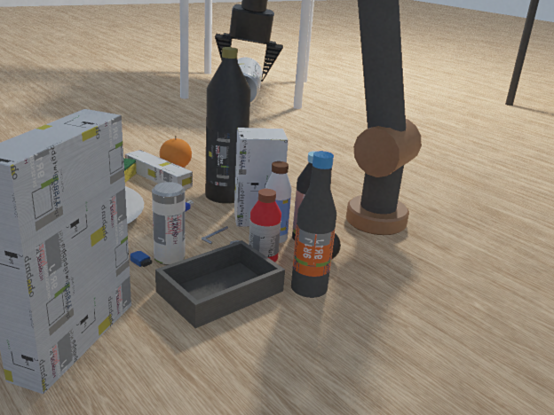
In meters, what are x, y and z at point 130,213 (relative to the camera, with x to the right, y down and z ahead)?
(-0.281, 0.011, 1.098)

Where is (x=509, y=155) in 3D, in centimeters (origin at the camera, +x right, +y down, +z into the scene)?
(64.8, -14.5, 159.7)

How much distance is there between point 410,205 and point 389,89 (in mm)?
318

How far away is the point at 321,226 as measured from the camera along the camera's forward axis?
2.794 feet

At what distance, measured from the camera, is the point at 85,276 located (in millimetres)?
722

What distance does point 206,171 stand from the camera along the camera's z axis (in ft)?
3.916

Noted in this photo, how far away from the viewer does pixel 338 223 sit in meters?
1.147

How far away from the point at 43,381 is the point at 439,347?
20.83 inches

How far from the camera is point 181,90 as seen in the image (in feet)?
6.217

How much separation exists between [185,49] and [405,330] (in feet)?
4.261

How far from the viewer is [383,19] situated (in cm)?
99.2

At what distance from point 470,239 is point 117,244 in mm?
689

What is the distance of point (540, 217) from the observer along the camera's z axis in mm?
1238

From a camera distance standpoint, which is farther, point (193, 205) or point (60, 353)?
point (193, 205)

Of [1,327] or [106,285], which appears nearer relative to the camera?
[1,327]

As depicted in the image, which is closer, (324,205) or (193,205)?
(324,205)

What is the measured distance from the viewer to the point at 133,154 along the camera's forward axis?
131.2cm
